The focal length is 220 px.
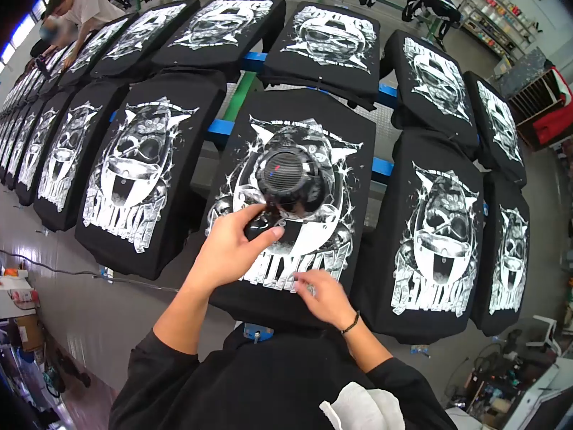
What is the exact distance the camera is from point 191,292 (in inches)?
9.81

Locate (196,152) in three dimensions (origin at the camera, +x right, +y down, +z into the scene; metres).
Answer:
(-0.274, -0.189, 0.610)

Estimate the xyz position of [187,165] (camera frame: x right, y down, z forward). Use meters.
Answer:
(-0.287, -0.141, 0.582)

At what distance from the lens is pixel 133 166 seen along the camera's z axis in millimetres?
545

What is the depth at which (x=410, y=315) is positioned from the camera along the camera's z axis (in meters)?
0.52

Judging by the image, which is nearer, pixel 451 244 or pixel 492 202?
pixel 451 244

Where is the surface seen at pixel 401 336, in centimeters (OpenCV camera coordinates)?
(33.5, 36.3, 51.7)

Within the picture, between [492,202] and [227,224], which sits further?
[492,202]

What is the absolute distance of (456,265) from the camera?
21.27 inches

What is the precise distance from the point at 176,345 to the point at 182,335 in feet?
0.09

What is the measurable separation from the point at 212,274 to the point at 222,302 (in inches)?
12.56

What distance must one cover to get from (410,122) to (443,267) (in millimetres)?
508

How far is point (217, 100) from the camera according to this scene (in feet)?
2.00

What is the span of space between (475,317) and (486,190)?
0.54 m

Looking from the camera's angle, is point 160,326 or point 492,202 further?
point 492,202

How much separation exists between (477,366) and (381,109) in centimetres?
280.6

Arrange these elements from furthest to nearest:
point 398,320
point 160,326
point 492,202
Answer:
1. point 492,202
2. point 398,320
3. point 160,326

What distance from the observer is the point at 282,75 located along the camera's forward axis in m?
0.62

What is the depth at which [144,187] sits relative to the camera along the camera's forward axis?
535 mm

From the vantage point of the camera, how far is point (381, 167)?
0.64m

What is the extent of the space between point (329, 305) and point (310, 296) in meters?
0.04

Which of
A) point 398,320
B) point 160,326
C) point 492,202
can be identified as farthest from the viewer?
point 492,202

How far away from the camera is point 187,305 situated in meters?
0.25
